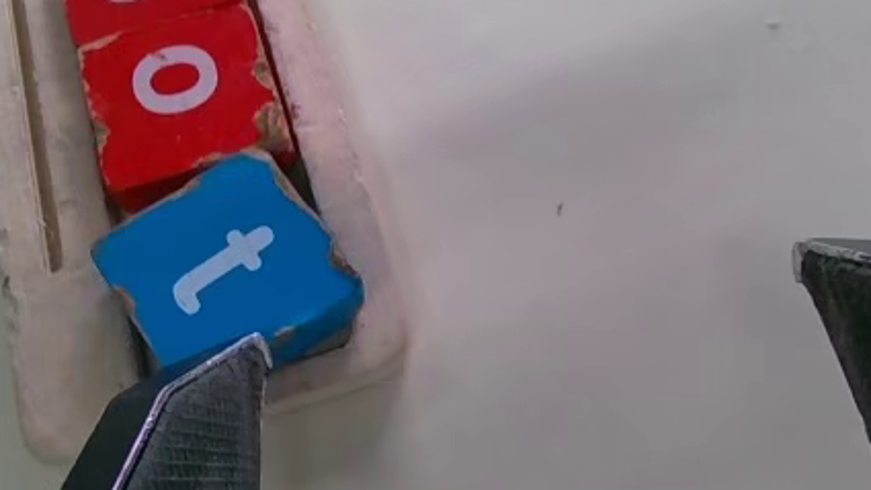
- Before I pick it up, is the blue tile near [228, 261] wider than 2 cm? Format: JSON
- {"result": true}
